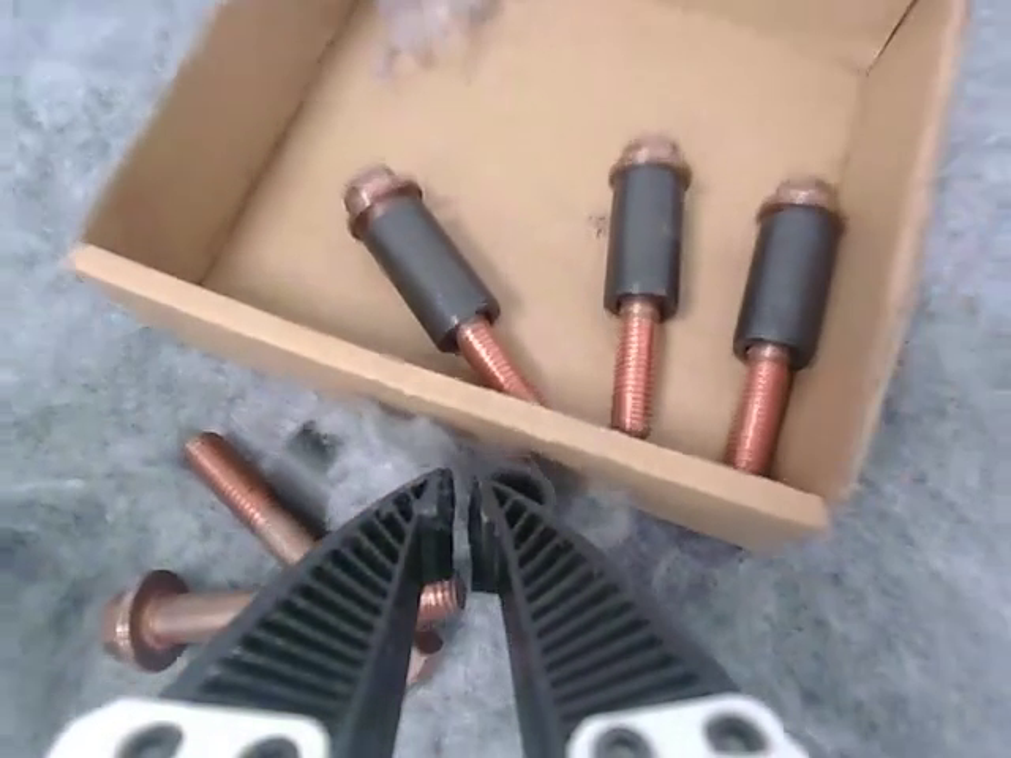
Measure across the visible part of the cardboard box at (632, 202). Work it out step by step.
True size ≈ 16.5 cm
Endpoints: (189, 61), (913, 292)
Size in pixels = √((913 − 189)² + (292 − 61)²) = 760 px
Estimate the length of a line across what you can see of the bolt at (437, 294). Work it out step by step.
True size ≈ 1.7 cm
Endpoints: (414, 311), (473, 271)
Size in pixels = √((473 − 414)² + (311 − 271)²) = 71 px
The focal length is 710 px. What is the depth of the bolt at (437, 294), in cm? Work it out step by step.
Distance from the camera = focal length × true size ÷ size in pixels = 710 × 1.7 ÷ 71 = 17.0 cm
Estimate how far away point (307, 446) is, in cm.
15.9
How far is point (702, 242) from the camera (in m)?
0.191
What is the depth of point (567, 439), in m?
0.130
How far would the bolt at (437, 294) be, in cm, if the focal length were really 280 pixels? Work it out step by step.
Distance from the camera = focal length × true size ÷ size in pixels = 280 × 1.7 ÷ 71 = 6.7 cm
